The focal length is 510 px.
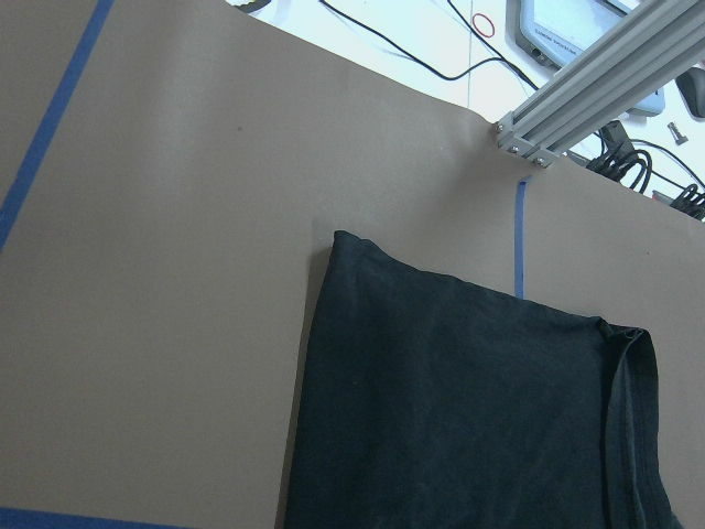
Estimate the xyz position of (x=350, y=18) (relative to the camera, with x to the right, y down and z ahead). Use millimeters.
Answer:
(-3, -316, 650)

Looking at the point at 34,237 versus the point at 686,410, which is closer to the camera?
the point at 34,237

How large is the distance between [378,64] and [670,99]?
60.8 cm

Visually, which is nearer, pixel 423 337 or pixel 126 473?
pixel 126 473

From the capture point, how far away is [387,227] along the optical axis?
43.5 cm

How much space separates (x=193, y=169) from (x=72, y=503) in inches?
8.91

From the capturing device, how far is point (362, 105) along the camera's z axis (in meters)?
0.467

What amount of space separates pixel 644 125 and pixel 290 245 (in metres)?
0.739

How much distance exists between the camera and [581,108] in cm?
45.9

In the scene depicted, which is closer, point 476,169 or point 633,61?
point 633,61

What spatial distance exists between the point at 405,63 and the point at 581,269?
1.130 ft

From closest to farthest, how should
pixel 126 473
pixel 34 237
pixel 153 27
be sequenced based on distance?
pixel 126 473 → pixel 34 237 → pixel 153 27

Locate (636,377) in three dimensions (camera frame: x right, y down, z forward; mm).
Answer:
(271, 105, 490)

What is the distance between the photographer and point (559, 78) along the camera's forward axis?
1.489 ft

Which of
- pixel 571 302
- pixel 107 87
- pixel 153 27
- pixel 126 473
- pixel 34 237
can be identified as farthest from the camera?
pixel 571 302

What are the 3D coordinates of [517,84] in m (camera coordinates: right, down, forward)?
(0.239, -0.267, 0.747)

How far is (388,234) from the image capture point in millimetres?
433

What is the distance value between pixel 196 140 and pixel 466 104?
1.394 feet

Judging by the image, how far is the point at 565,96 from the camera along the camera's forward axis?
45.2 cm

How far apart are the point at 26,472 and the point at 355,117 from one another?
0.354 meters

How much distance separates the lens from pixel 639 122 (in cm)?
84.6

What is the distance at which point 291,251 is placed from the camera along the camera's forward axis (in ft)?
1.278

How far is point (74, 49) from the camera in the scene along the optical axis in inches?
14.46
